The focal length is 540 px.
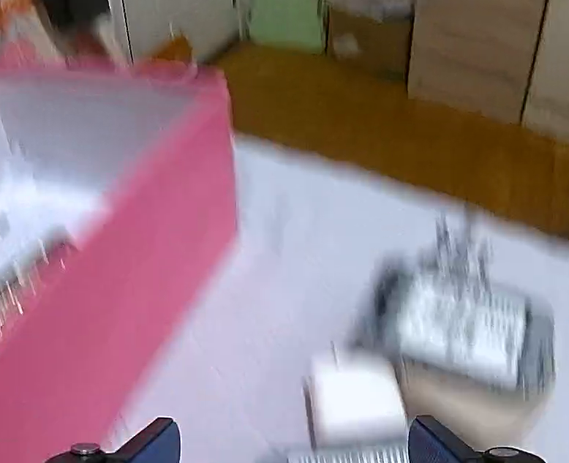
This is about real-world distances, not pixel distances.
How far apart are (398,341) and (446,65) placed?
184.1 cm

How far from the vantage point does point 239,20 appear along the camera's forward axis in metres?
2.393

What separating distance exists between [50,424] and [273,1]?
93.39 inches

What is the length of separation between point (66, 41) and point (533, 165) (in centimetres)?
143.4

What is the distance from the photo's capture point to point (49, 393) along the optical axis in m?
0.194

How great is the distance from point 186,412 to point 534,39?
5.967 ft

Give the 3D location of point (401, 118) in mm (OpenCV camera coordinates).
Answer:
(409, -405, 1871)

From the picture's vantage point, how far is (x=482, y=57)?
1.784m

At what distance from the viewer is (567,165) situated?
1.687 meters

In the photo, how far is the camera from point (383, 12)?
1956 millimetres

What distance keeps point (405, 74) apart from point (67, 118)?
1900 mm

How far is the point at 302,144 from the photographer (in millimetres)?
1750

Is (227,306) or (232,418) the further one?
(227,306)

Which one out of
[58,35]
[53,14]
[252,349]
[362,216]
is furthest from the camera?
[58,35]

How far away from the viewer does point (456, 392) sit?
9.06 inches

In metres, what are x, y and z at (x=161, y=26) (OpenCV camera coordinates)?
(-0.448, -0.767, 1.893)

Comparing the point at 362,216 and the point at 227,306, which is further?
the point at 362,216

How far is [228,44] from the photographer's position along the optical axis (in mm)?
2373

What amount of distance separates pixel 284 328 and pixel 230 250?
6.9 centimetres

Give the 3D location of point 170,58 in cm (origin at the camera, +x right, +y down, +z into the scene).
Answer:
(-34.2, -53.1, 158.3)

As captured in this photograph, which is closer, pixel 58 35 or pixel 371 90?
pixel 58 35

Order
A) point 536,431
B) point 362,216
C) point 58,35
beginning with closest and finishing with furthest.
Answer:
point 536,431 < point 362,216 < point 58,35

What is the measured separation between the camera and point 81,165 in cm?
36.7
